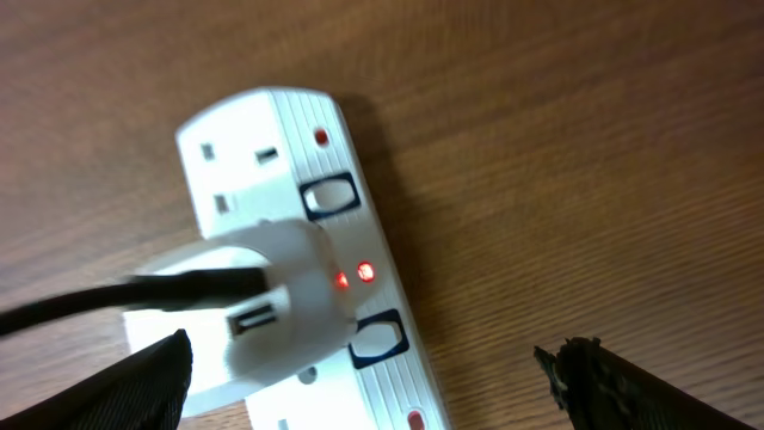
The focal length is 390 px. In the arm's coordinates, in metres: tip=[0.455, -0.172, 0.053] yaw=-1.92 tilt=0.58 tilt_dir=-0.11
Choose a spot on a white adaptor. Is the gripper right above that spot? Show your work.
White adaptor: at (260, 339)
Spot straight below the gripper: (396, 329)
Error right in the picture ~ -0.035 m
Error up in the picture ~ 0.001 m
Picture right, in the arm's axes = (cos(yaw), sin(yaw)) = (cos(-1.92), sin(-1.92)) = (-0.342, -0.940)
Picture up, in the arm's axes = (-sin(yaw), cos(yaw)) = (0.940, -0.342)
Move = error right * picture right + error up * picture up = -0.035 * (-0.342, -0.940) + 0.001 * (0.940, -0.342) = (0.013, 0.033) m
New position = tip + move = (0.455, -0.172) + (0.013, 0.033) = (0.468, -0.139) m
Distance to move = sqrt(0.013**2 + 0.033**2) = 0.035 m
Lined up (within 0.02 m)? 0.035 >= 0.02, so no
